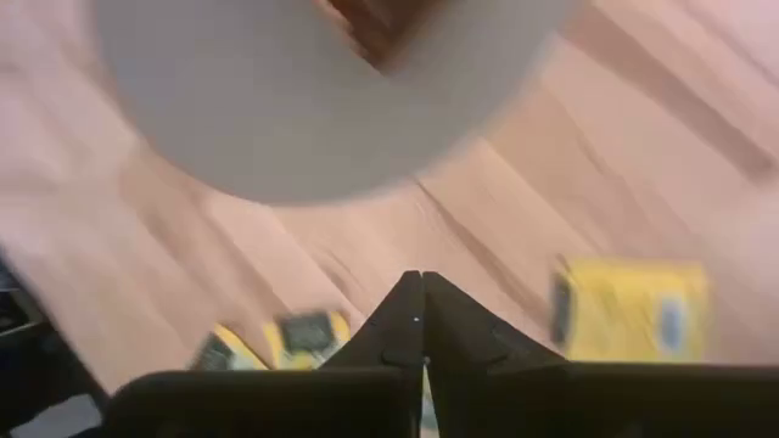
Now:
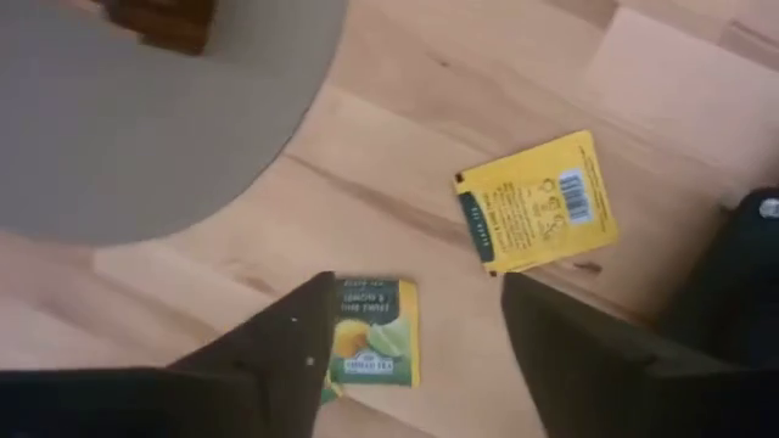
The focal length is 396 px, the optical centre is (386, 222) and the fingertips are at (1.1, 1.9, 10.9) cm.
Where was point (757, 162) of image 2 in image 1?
out of view
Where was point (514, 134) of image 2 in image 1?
[628, 239]
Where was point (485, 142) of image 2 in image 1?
[596, 236]
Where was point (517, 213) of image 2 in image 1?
[608, 318]
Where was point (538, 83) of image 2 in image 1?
[672, 207]
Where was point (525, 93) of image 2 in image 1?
[656, 211]
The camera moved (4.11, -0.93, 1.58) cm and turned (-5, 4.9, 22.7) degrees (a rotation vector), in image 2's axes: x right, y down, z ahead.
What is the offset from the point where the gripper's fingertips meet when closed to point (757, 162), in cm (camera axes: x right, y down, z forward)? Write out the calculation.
Match in image 1: out of view, so can't triangulate
Estimated depth ~ 20.3 cm
Right of the camera ~ 19.3 cm
Down from the camera ~ -3.1 cm
Offset = (right, down, depth) - fingertips = (19.3, -3.1, 20.3) - (1.1, 1.9, 10.9) = (18.2, -5.0, 9.4) cm
Would closing now pinch that exact spot? no
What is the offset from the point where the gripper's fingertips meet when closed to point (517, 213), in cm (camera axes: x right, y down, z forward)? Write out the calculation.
Match in image 1: (608, 318)
Lens distortion: small
With the camera's turn undone = (608, 318) rotated by (5, -4.9, -22.7) degrees = (577, 198)
Shift in x = 577 - 517 = 60 px
Pixels from centre = 577 - 386 = 191 px
Depth = (focal length * move right - pixels from centre * move ahead) / shift = (396 * 4.11 - 191 * 1.58) / 60 = (1627.56 - 301.78) / 60 = 1325.78 / 60 = 22.1 cm
Right of the camera = (x - centre x) * depth / focal length = (517 - 386) * 22.1 / 396 = 7.3 cm
Down from the camera = (y - centre y) * depth / focal length = (213 - 222) * 22.1 / 396 = -0.5 cm
Offset = (right, down, depth) - fingertips = (7.3, -0.5, 22.1) - (1.1, 1.9, 10.9) = (6.2, -2.4, 11.2) cm
Would closing now pinch that exact spot? no
